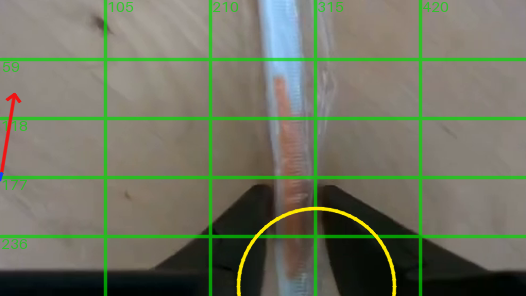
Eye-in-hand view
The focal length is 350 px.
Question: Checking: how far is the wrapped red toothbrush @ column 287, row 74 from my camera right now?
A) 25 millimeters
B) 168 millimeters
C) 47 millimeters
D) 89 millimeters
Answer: D

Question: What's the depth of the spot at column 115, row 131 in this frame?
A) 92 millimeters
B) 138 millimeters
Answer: A

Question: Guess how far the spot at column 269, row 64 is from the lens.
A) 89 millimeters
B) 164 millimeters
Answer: A

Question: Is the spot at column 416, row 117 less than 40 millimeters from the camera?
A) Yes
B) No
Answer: B

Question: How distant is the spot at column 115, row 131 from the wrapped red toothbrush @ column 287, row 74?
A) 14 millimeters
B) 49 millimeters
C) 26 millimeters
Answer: B

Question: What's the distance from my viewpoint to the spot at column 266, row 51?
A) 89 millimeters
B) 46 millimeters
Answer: A

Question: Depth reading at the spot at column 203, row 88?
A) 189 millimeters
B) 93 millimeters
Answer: B

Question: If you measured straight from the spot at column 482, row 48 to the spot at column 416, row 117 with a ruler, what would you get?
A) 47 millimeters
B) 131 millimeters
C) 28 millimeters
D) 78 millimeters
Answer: C

